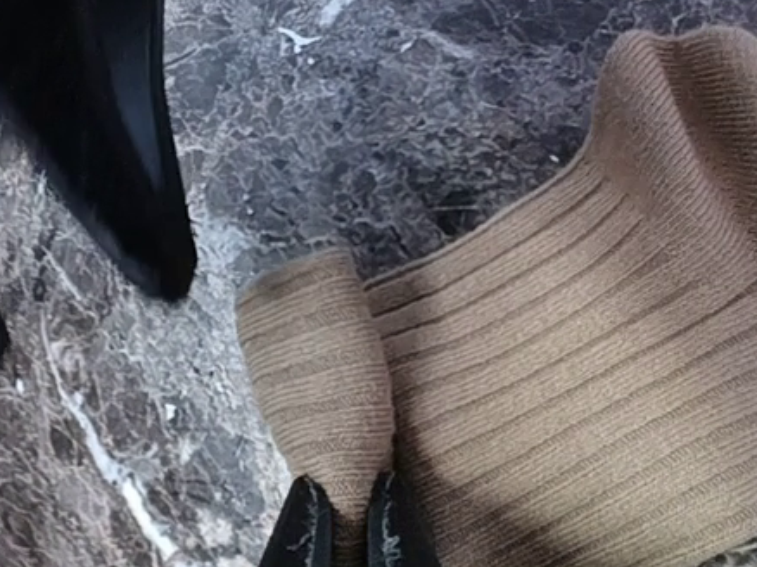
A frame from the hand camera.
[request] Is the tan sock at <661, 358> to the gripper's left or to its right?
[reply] Right.
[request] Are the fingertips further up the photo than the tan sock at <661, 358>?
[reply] No.
